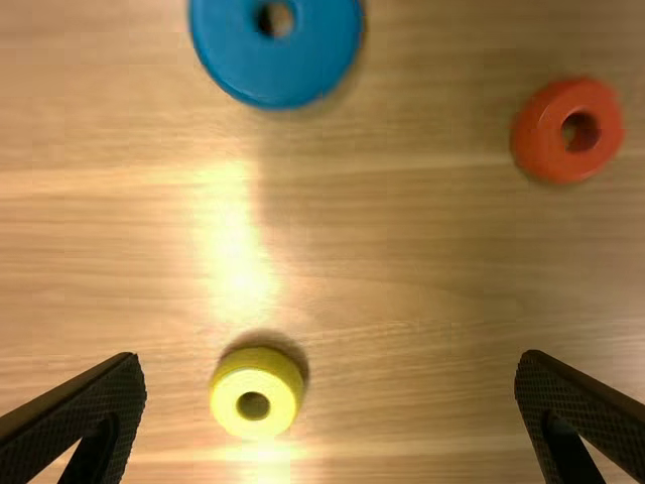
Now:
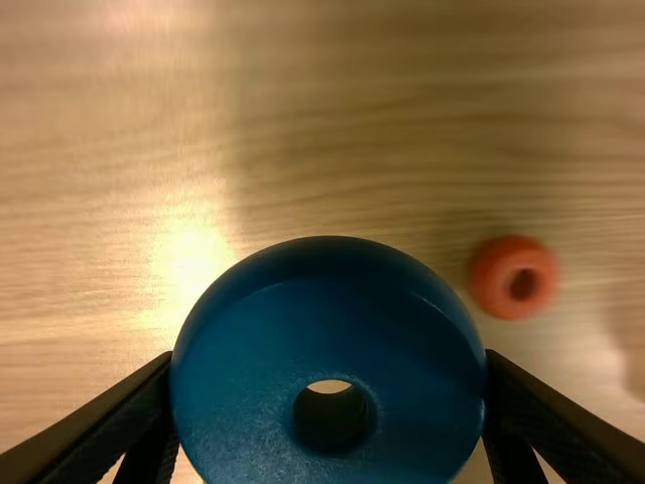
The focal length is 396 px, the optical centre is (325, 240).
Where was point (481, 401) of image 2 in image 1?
on the gripper
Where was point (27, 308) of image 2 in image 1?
[43, 158]
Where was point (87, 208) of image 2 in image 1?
[99, 44]
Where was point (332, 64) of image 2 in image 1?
out of view
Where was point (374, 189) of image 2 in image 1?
[405, 23]
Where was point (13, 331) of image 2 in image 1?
[31, 183]
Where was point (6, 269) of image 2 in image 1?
[22, 113]
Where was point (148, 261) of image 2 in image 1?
[161, 107]
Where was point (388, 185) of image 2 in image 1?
[421, 18]
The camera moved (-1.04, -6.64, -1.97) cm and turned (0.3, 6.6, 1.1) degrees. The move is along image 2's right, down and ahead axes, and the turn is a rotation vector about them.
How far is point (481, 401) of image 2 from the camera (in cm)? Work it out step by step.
Match in image 1: it moves with the camera, so can't triangulate
Estimated depth ≈ 7.6 cm
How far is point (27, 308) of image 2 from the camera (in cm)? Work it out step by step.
Match in image 1: (43, 158)
Lens distortion: small
Corrected for the turn = (43, 158) rotated by (-0.3, -6.6, -1.1) degrees = (-34, 159)
Disparity in y = 159 - 308 = -149 px
Pixels from centre = 159 - 240 = -81 px
Depth = (focal length * move down - pixels from centre * move ahead) / disparity = (396 * (-6.64) - (-81) * (-1.97)) / (-149) = (-2629.44 - 159.57) / (-149) = -2789.01 / (-149) = 18.7 cm
